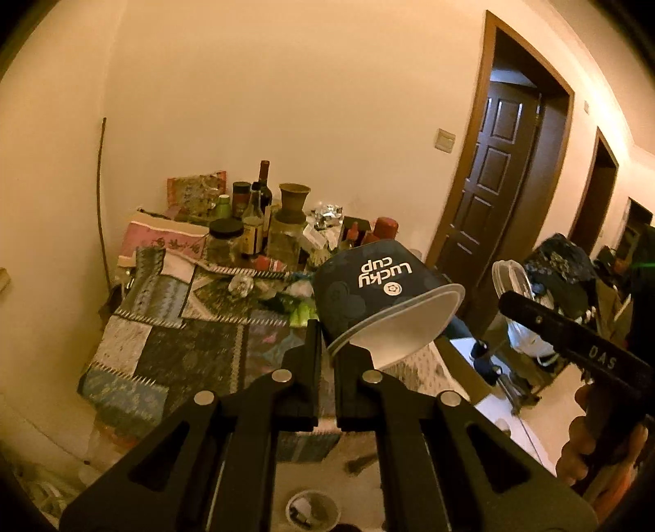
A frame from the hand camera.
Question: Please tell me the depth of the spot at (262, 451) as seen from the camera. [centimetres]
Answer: Relative to the camera, the spot at (262, 451) sits at a depth of 4.9 cm.

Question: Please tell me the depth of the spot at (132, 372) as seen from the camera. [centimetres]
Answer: Relative to the camera, the spot at (132, 372) sits at a depth of 32.0 cm.

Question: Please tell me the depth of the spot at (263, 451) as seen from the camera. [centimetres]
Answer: Relative to the camera, the spot at (263, 451) sits at a depth of 4.9 cm.

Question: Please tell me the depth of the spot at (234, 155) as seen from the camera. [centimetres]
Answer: Relative to the camera, the spot at (234, 155) sits at a depth of 75.7 cm.

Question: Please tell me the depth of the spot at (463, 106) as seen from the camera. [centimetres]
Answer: Relative to the camera, the spot at (463, 106) sits at a depth of 76.8 cm.

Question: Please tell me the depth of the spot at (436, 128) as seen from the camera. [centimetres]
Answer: Relative to the camera, the spot at (436, 128) sits at a depth of 81.2 cm.

